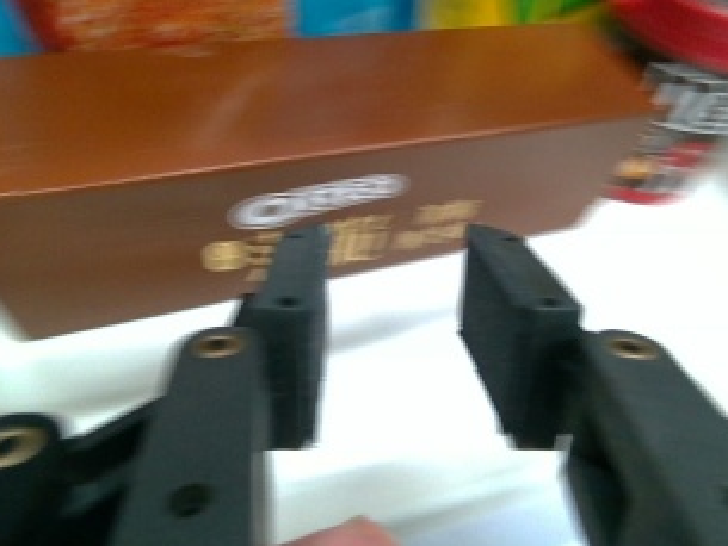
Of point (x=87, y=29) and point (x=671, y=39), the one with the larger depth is point (x=671, y=39).
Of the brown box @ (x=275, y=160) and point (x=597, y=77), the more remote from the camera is point (x=597, y=77).
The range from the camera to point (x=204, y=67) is 136 mm.
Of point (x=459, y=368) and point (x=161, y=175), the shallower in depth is point (x=161, y=175).
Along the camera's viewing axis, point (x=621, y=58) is 173 mm out.
